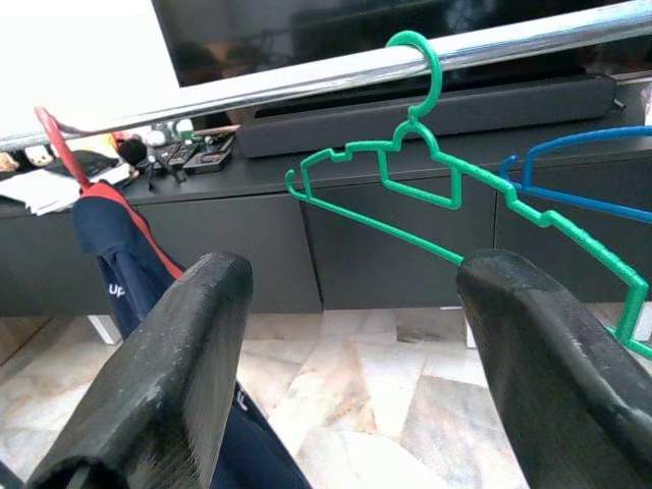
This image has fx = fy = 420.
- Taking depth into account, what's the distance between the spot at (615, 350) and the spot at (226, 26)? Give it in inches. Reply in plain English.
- Straight-line distance, the spot at (615, 350) to the spot at (226, 26): 39.9 inches.
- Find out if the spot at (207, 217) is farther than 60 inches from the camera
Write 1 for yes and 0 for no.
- 0
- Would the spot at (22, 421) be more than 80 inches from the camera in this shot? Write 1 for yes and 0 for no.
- 0
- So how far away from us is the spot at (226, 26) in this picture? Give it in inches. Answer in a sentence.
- The image puts the spot at (226, 26) at a depth of 35.4 inches.
